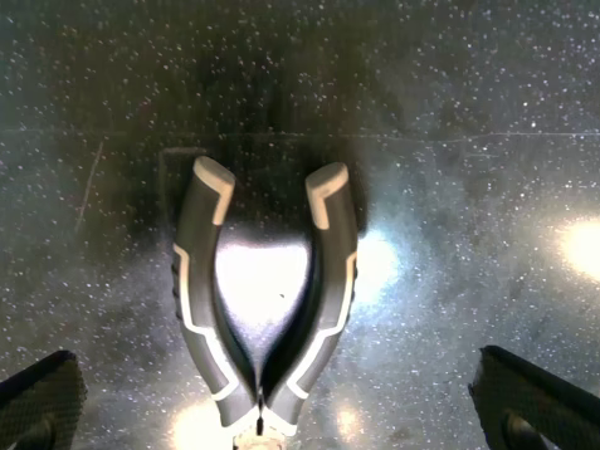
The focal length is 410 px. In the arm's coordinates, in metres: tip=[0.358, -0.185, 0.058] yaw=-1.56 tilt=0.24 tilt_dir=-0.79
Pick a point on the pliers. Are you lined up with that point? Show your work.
Pliers: at (203, 284)
Spot straight below the gripper: (255, 291)
Offset right in the image ≈ -0.016 m
Offset up in the image ≈ 0.011 m
Image right, in the arm's axes = (cos(yaw), sin(yaw)) = (cos(-1.56), sin(-1.56)) = (0.011, -1.000)
Image up, in the arm's axes = (-sin(yaw), cos(yaw)) = (1.000, 0.011)
Move = offset right * image right + offset up * image up = -0.016 * (0.011, -1.000) + 0.011 * (1.000, 0.011) = (0.011, 0.016) m
Target = tip + move = (0.358, -0.185) + (0.011, 0.016) = (0.369, -0.169) m
Distance to move = sqrt(0.011^2 + 0.016^2) = 0.019 m
Lined up (within 0.02 m)? 0.019 < 0.02, so yes
